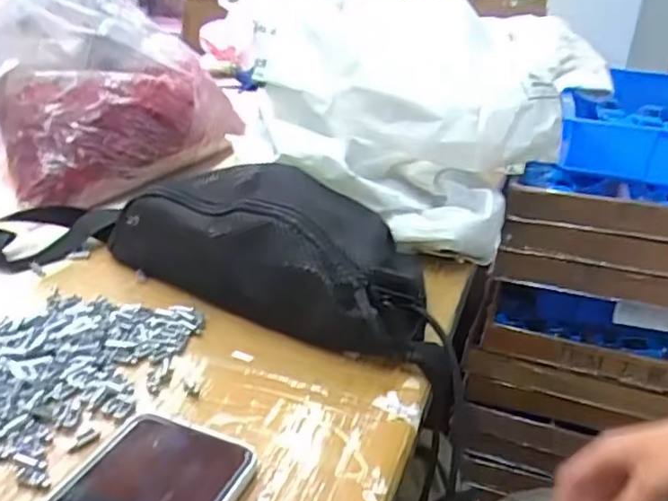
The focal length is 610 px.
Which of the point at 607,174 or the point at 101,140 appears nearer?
the point at 101,140

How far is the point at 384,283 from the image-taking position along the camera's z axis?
0.416 meters

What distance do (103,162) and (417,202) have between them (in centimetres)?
30.7

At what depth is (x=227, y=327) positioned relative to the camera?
44.2cm

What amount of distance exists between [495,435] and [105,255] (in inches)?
27.86

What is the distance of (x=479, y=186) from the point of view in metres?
0.571

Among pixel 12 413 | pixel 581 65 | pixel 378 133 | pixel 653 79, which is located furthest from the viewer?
pixel 653 79

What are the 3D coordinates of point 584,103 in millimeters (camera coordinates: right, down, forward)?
(445, -259, 1081)

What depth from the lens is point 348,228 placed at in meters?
0.458

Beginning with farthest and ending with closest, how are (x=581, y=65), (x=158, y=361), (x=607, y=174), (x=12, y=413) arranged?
(x=581, y=65)
(x=607, y=174)
(x=158, y=361)
(x=12, y=413)

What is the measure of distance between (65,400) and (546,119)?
48.1 cm

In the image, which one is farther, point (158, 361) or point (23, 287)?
point (23, 287)

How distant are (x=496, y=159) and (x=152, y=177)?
1.145ft

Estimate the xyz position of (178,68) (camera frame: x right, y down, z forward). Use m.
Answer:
(-0.164, -0.191, 0.654)

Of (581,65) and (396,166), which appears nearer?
(396,166)

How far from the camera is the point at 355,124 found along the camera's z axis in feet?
1.775

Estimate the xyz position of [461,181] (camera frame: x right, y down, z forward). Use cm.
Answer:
(12.3, -6.5, 58.5)

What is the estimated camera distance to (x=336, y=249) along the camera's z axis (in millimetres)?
416

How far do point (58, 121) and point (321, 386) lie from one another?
1.290 ft

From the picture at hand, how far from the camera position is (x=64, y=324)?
0.420 metres

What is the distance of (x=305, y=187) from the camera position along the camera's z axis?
1.682 feet

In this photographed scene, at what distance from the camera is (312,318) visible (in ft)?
1.355

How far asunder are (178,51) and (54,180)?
0.638 ft
